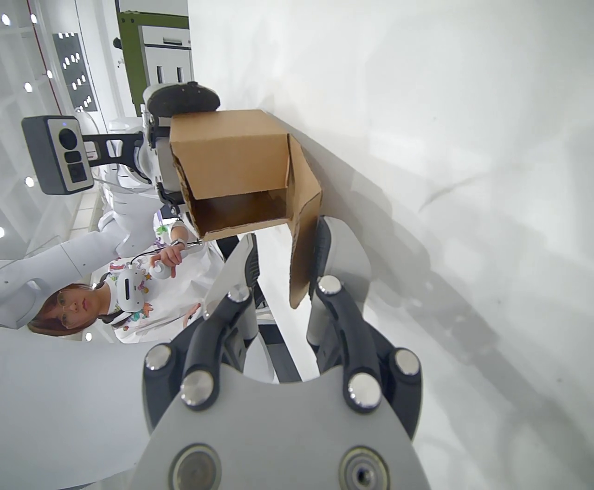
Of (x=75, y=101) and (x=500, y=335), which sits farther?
(x=75, y=101)

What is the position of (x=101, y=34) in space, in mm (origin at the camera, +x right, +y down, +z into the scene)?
(-3843, -3952, 3997)

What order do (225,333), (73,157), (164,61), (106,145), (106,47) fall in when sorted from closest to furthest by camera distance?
(225,333), (73,157), (106,145), (164,61), (106,47)

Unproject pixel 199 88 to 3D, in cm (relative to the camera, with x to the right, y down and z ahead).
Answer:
(-7.4, -11.4, 17.4)

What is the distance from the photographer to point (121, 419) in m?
0.31

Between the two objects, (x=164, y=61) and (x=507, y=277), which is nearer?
(x=507, y=277)

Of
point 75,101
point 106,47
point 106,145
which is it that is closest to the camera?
point 106,145

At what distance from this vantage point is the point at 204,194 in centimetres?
15.6

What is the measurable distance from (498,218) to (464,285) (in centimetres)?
2.8

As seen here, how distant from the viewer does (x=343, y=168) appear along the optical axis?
128 mm

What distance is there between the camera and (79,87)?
4.56 metres

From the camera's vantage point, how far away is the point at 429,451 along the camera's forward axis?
0.347ft

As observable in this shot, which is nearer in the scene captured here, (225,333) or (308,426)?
(308,426)

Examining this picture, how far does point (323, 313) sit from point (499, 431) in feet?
0.28

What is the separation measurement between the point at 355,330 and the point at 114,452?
47.7cm

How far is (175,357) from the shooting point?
0.07 m

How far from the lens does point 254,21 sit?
0.619 feet

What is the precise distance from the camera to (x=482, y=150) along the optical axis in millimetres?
64

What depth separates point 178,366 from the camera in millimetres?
64

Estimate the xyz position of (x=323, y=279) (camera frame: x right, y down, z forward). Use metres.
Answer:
(0.012, 0.018, 0.083)

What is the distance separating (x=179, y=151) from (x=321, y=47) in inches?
4.13

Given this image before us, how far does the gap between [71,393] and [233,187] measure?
41.8 cm

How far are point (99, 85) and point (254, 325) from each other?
6.90 metres
